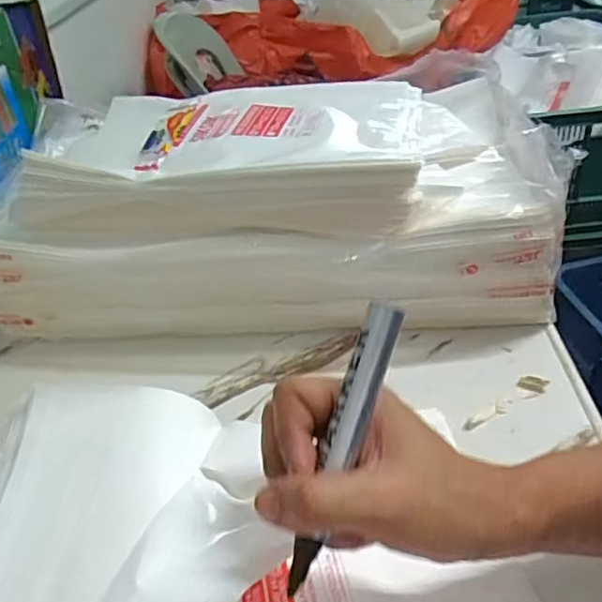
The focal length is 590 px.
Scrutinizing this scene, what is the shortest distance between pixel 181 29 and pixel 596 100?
2.813ft

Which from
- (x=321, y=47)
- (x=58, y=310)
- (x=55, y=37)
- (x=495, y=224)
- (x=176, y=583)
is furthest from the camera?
(x=321, y=47)

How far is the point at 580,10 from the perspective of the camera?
1.629 metres

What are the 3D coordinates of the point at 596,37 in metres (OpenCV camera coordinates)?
(0.813, -0.725, 1.586)

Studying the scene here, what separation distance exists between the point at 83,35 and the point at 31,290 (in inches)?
37.57

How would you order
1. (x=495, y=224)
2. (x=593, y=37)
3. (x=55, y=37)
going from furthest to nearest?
(x=593, y=37)
(x=55, y=37)
(x=495, y=224)

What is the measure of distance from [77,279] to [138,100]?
0.762ft

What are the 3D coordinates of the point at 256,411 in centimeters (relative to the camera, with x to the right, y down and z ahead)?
(-3.2, 7.9, 43.3)

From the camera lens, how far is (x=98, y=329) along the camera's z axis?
0.491 m

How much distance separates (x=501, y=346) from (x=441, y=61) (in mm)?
304

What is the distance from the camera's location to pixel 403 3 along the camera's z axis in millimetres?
1316

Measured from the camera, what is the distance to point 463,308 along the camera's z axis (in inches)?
18.11

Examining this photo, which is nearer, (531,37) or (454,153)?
(454,153)

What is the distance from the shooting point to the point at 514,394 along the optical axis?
41.9 cm

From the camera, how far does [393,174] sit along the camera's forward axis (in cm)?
41.9

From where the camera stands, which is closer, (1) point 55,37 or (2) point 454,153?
(2) point 454,153

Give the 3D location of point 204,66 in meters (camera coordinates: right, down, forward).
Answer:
(-0.195, -0.477, 1.186)

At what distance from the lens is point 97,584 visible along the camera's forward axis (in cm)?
28.8

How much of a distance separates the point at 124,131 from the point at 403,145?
0.850 feet

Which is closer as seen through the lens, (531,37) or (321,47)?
(321,47)

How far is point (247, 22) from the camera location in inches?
50.69

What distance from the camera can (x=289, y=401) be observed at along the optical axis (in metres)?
0.264

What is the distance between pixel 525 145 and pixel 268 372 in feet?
0.914
